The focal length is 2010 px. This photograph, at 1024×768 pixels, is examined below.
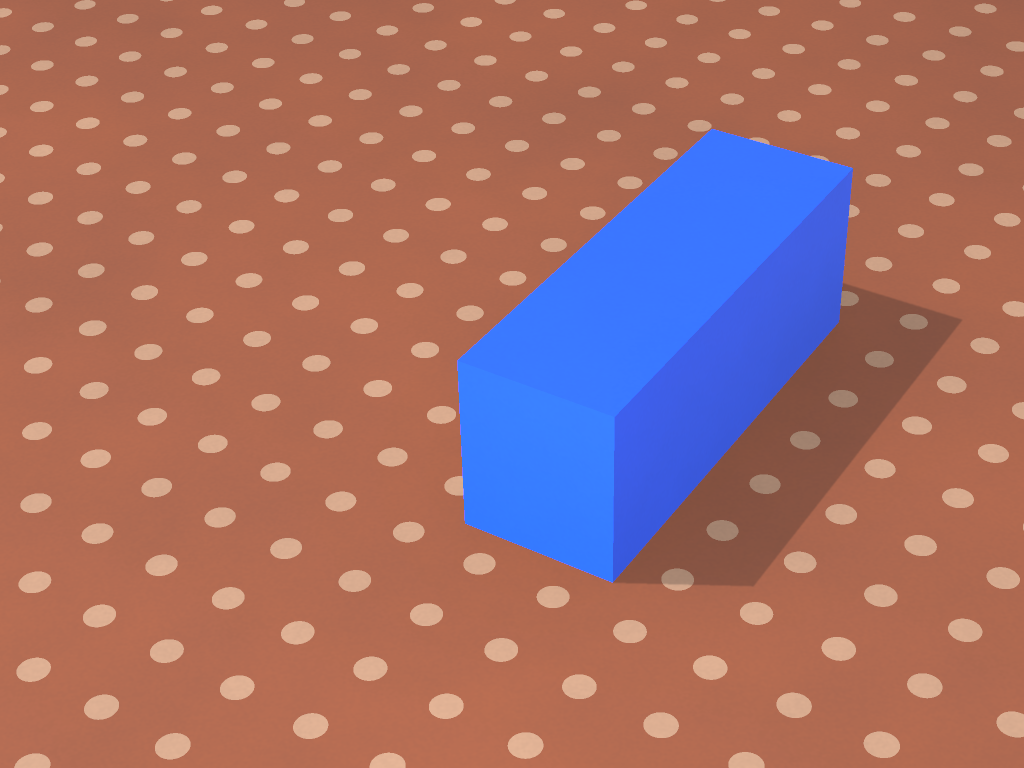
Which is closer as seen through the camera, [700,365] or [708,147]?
[700,365]

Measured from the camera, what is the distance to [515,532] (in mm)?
353

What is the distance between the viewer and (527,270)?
425 mm

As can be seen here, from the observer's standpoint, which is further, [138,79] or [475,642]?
[138,79]

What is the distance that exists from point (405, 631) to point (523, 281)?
107mm

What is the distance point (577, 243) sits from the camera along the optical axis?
0.43 m

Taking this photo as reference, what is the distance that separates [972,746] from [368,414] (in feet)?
0.44

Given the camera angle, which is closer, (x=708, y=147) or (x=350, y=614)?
(x=350, y=614)

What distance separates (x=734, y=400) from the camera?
369 millimetres

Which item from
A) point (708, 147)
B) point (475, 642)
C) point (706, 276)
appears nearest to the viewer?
point (475, 642)

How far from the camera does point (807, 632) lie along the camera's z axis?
1.099 feet

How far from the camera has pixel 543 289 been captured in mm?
354

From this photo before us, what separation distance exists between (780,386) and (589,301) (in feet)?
0.18

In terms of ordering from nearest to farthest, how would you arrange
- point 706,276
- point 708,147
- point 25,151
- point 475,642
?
point 475,642 < point 706,276 < point 708,147 < point 25,151

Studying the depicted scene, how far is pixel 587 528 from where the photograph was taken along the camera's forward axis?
34.2cm

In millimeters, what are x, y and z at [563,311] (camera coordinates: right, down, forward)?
(9, -13, 349)

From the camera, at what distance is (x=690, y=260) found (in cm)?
36.1

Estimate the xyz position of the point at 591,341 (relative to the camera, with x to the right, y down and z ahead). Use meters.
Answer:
(0.014, -0.007, 0.341)

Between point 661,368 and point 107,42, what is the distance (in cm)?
23.7

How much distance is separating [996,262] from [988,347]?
0.103 ft

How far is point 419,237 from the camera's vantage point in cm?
43.6

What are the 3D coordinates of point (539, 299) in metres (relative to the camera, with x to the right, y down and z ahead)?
(0.005, -0.015, 0.352)
